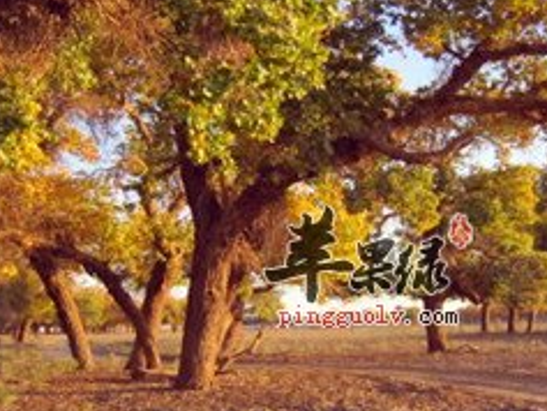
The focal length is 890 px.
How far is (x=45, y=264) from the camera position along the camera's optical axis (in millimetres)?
17821

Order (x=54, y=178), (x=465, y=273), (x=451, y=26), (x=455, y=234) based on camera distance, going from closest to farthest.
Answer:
1. (x=451, y=26)
2. (x=54, y=178)
3. (x=455, y=234)
4. (x=465, y=273)

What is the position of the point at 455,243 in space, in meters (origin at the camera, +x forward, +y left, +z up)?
(24.71, -5.14, -1.07)

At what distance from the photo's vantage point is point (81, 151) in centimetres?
1460

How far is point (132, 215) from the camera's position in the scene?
15754mm

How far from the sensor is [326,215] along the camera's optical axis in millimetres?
14018

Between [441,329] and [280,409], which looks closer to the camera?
[280,409]

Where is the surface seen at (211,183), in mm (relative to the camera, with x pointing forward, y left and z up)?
(12651, 846, 293)

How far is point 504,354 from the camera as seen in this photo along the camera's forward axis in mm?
25565

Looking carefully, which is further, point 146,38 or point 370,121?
point 370,121

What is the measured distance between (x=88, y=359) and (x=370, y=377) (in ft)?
22.2

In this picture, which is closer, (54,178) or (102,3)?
(102,3)

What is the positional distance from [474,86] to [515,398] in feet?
15.4

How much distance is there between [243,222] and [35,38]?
6165 mm

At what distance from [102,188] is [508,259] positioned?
16559 millimetres

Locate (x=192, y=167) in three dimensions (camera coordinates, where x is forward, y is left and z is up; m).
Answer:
(12.77, 1.11, 0.52)

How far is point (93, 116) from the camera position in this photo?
12061 millimetres

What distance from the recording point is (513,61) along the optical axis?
10.9 meters

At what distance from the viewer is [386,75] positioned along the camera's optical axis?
10.9 metres

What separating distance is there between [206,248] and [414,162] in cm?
337

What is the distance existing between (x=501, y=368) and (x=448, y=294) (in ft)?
34.8

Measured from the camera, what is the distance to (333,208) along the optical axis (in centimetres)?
1437

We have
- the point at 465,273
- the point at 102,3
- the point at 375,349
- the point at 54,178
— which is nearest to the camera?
the point at 102,3
